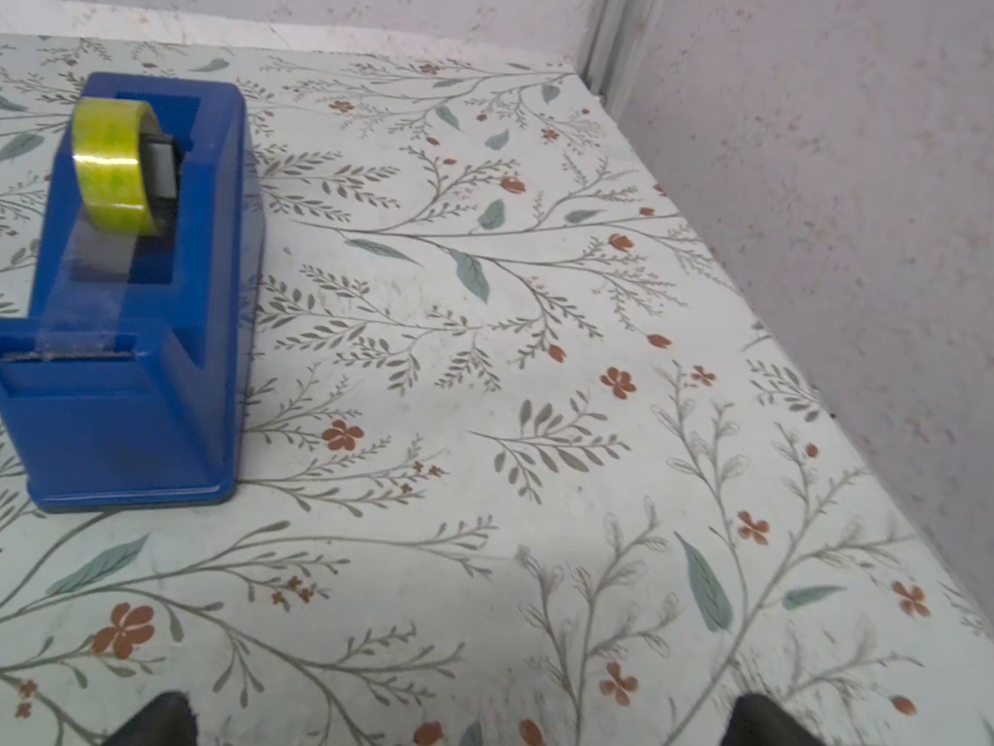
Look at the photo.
**Question:** Relative to the gripper, how far over to the left or right is the blue tape dispenser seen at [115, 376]? Reply in plain English.
**Answer:** Looks like 9.5 centimetres to the left.

**Question:** Relative to the gripper's current aim, how far over and up or down is the yellow tape roll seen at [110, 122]? Reply in plain English.
**Answer:** Adjust 11.5 centimetres to the left and 8.7 centimetres up.

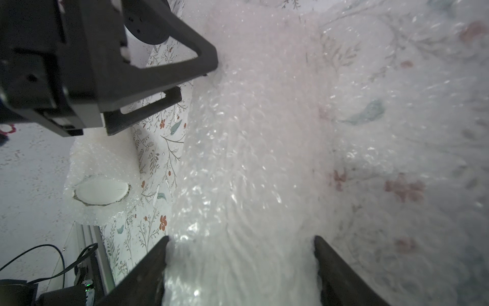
**Question:** Relative to the gripper, how far over to the left or right is the bubble wrap seen at [102, 155]? Reply in plain English.
**Answer:** Looks like 21.7 centimetres to the left.

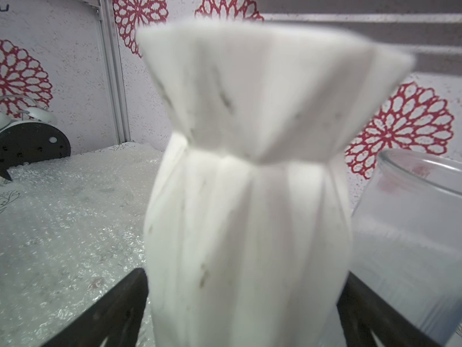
**Question:** Relative to the gripper, how far over to the left or right is the bubble wrap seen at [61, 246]? Reply in plain English.
**Answer:** Looks like 25.8 centimetres to the left.

